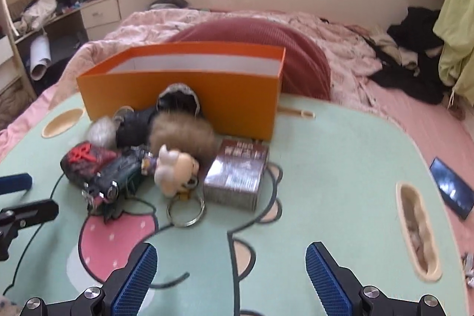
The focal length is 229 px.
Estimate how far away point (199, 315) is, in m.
0.115
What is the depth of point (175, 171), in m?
0.148
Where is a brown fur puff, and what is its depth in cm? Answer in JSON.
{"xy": [183, 134], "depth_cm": 16.6}
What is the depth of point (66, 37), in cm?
117.4
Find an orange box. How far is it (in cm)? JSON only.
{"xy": [237, 99], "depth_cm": 19.2}
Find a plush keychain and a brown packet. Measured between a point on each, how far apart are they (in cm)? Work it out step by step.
Plush keychain: at (174, 167), depth ≈ 14.8 cm
Brown packet: at (237, 169), depth ≈ 16.7 cm
Difference in the image plane ≈ 4.2 cm
Depth difference = 16.7 − 14.8 = 1.9 cm
Straight-line distance = √(difference in the image plane² + depth difference²) = √(4.2² + 1.9²) = 4.6 cm
